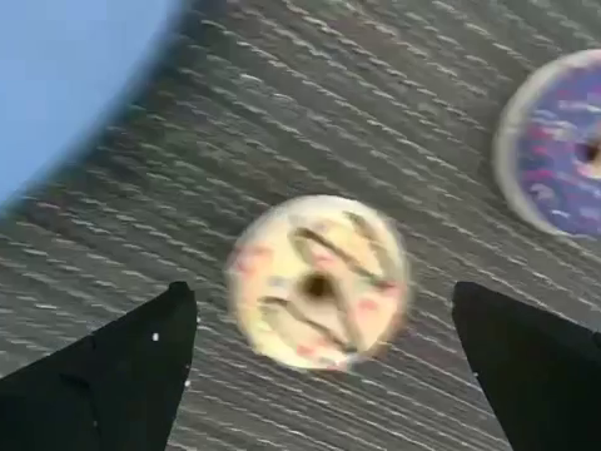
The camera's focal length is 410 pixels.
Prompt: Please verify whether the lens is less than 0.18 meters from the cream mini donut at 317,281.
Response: yes

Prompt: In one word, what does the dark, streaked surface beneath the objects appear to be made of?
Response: Wood

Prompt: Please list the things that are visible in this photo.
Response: The photo shows a cream donut-shaped item, a purple donut-shaped item, part of a smooth blue object, two black gripper fingers and a grey streaked surface.

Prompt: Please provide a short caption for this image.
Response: Decorated miniature donuts near a robotic gripper

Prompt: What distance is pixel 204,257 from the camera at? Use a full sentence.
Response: Pixel 204,257 is at a depth of 0.119 meters.

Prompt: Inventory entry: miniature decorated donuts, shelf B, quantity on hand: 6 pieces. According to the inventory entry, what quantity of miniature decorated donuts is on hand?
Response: 6 pieces

